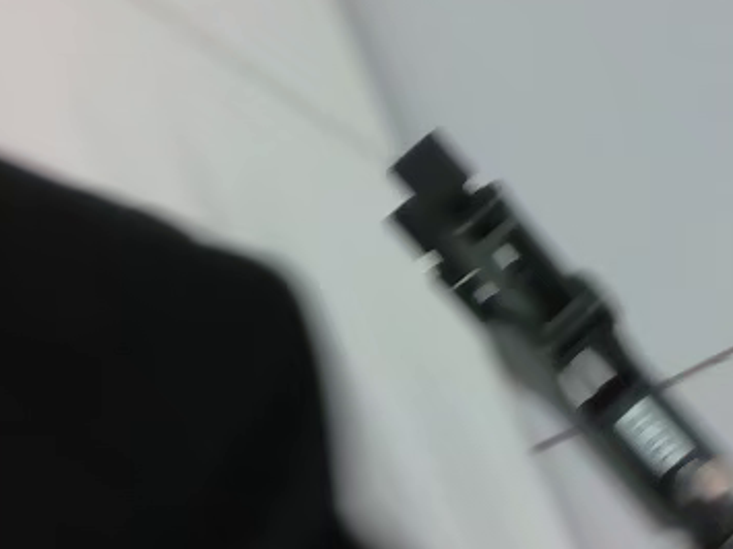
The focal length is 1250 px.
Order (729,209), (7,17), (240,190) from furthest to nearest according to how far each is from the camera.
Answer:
(729,209)
(240,190)
(7,17)

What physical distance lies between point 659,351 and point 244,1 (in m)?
0.292

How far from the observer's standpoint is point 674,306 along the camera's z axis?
677 mm

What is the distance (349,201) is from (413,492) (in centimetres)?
15.4

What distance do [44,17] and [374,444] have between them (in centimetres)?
18.6

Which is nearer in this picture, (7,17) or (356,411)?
(7,17)

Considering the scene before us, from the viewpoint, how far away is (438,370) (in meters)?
0.572

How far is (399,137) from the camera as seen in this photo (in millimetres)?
716

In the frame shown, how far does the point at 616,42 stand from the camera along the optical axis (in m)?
0.698

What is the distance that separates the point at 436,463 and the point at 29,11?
0.240 metres

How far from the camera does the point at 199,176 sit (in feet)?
1.407

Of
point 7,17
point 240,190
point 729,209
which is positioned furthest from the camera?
point 729,209

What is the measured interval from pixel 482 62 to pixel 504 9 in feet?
0.110

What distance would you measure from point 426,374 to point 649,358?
0.183 meters

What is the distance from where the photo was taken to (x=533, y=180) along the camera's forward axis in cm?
71.5

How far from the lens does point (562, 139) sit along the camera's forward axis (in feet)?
2.325

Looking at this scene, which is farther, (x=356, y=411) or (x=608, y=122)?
(x=608, y=122)

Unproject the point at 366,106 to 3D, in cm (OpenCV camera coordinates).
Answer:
(0.0, -9.1, 67.7)

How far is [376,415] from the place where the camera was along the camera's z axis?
47.3 centimetres

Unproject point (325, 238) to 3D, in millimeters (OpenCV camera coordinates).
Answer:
(-17, -15, 517)

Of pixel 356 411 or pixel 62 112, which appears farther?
pixel 356 411

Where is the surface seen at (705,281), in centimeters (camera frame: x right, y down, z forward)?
(18.3, 0.4, 67.1)

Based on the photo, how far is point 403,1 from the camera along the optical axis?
754 millimetres
